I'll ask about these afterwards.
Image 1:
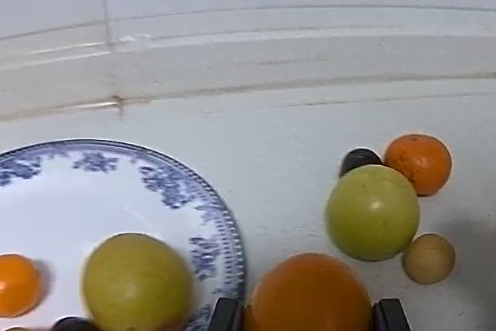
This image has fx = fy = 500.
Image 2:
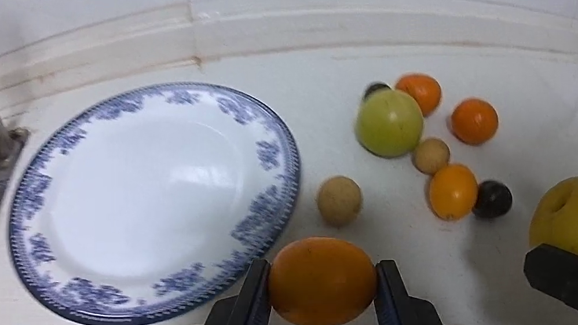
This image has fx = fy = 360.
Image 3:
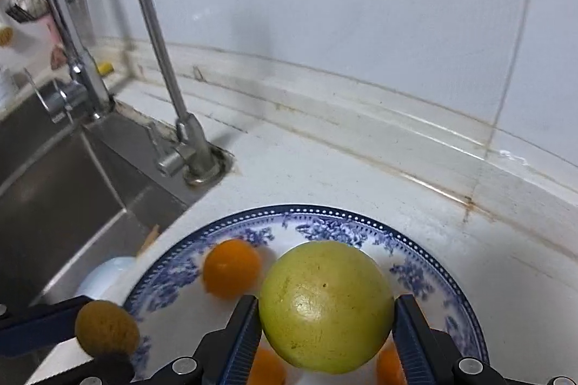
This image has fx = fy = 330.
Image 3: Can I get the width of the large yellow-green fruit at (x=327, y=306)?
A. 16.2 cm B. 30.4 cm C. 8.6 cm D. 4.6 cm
D. 4.6 cm
